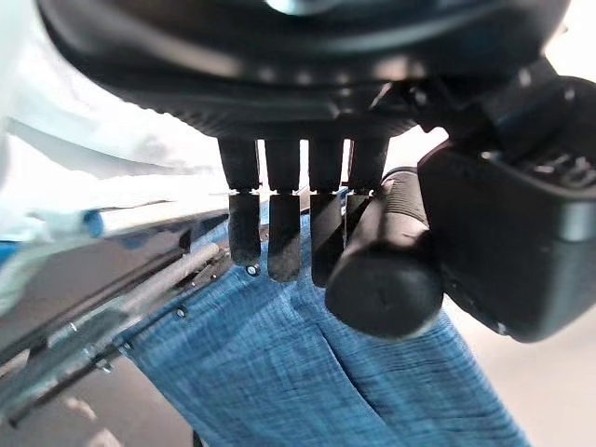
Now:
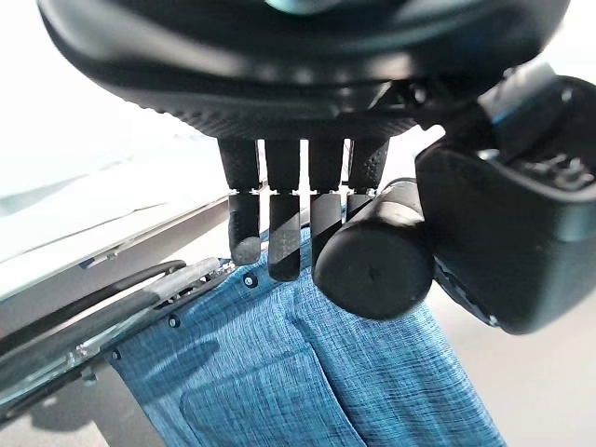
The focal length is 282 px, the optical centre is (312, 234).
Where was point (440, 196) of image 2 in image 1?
on the gripper
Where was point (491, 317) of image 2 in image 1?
on the gripper
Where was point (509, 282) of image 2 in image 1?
on the gripper
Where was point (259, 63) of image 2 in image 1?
on the gripper
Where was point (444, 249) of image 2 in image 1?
on the gripper
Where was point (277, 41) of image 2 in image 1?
on the gripper
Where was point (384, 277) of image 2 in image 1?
on the gripper
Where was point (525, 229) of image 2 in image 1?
on the gripper
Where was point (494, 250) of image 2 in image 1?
on the gripper
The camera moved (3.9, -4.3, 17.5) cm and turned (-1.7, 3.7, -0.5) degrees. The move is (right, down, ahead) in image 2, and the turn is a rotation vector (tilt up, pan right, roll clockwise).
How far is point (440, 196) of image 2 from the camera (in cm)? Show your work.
Same point in image 1: it moves with the camera, so can't triangulate
Estimated depth ≈ 6.4 cm
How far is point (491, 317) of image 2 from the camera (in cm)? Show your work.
Same point in image 1: it moves with the camera, so can't triangulate
Estimated depth ≈ 7.1 cm
